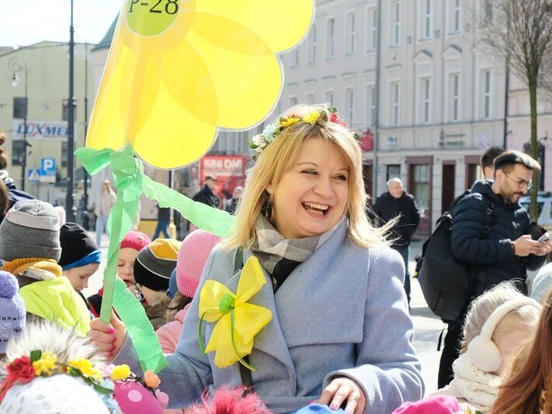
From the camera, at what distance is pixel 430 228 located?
1662 inches

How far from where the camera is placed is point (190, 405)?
372 centimetres

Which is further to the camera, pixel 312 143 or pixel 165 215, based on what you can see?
pixel 165 215

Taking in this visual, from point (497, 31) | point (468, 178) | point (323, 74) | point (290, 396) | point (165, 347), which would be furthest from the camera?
point (323, 74)

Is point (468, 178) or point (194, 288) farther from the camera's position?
point (468, 178)

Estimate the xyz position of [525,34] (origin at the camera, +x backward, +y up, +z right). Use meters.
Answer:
(-28.95, 4.24, 6.15)

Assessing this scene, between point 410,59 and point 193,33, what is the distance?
42521 millimetres

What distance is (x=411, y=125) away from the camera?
150 ft

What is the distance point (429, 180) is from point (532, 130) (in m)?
16.8

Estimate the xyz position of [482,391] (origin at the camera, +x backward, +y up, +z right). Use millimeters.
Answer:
(-4175, -649, 728)

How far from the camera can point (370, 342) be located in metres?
3.52

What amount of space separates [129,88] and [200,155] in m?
0.32

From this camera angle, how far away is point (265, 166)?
145 inches

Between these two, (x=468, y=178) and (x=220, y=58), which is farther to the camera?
(x=468, y=178)

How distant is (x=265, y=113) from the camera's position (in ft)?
13.1

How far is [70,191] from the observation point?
39.9 m

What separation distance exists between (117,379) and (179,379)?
0.63 meters

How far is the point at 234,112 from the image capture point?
3.98 meters

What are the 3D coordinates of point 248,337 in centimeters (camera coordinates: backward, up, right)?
(-346, -38, -8)

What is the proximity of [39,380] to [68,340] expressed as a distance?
0.18 meters

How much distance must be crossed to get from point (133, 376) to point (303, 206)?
73 centimetres

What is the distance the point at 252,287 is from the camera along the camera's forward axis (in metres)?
3.51

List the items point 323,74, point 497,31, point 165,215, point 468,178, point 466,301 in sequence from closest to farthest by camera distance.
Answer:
1. point 466,301
2. point 165,215
3. point 497,31
4. point 468,178
5. point 323,74
